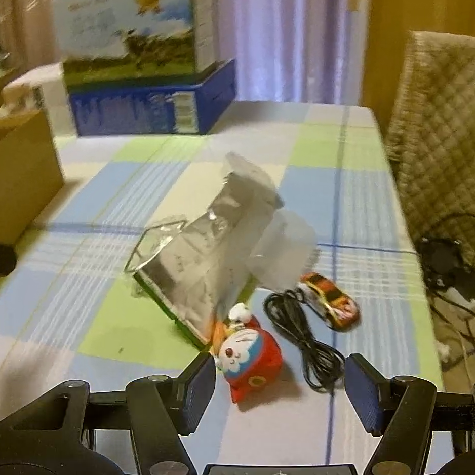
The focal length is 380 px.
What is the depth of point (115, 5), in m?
0.47
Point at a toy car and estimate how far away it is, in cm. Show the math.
Location: (321, 294)
Opposite edges: (315, 312), (339, 288)
Apparent size = √((339 − 315)² + (312 − 288)²) = 34 px
True size ≈ 3.0 cm
Distance = focal length × true size / apparent size = 380 × 3.0 / 34 = 33.5 cm
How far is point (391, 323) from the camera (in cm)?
33.2
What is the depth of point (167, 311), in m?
0.30
